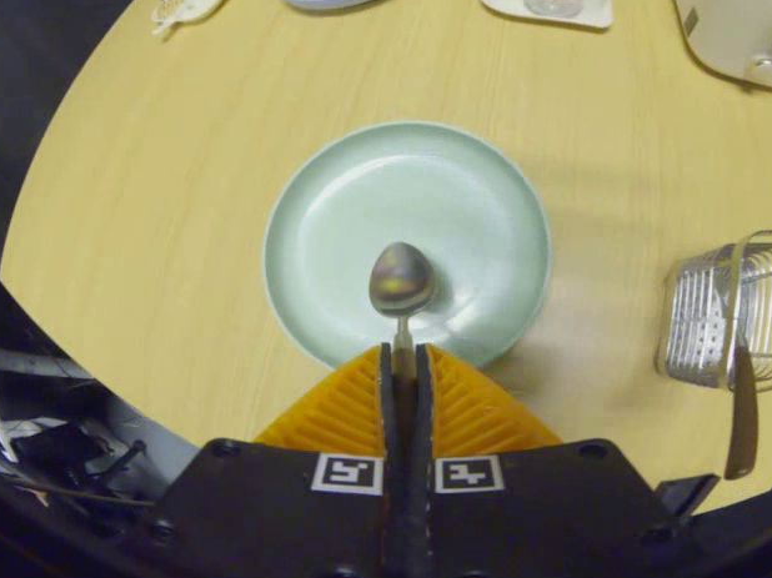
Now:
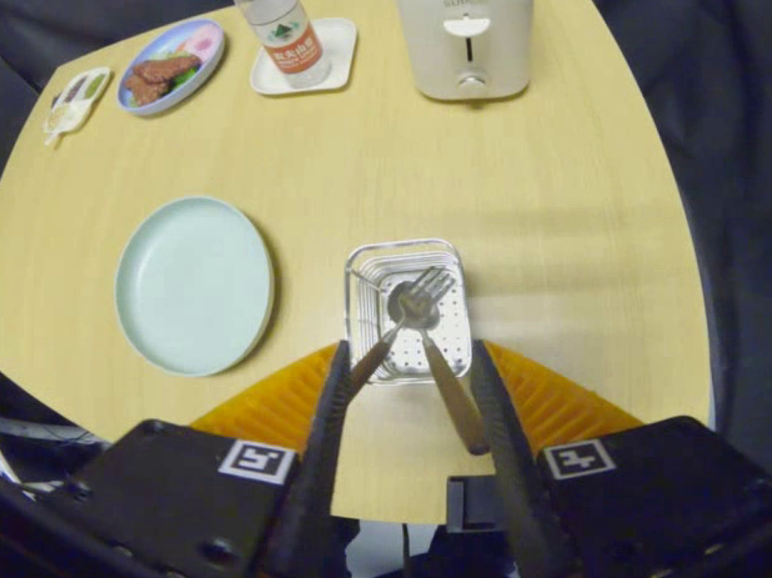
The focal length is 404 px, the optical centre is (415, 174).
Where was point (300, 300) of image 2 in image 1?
[564, 267]
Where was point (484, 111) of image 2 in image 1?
[753, 97]
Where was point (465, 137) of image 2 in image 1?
[733, 117]
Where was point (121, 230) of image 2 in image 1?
[271, 150]
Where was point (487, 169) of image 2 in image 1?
[754, 155]
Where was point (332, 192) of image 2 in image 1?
[608, 147]
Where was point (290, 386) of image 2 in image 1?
on the gripper
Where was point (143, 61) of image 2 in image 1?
out of view
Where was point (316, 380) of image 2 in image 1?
on the gripper
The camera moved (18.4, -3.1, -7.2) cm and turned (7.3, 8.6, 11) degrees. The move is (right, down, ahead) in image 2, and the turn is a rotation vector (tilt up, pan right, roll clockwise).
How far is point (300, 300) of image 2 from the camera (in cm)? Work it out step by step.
Same point in image 1: (564, 267)
Lens distortion: too large to triangulate
Depth by eye: about 33.2 cm
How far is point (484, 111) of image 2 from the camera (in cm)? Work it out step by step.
Same point in image 1: (753, 97)
Lens distortion: too large to triangulate
Depth by eye: about 41.3 cm
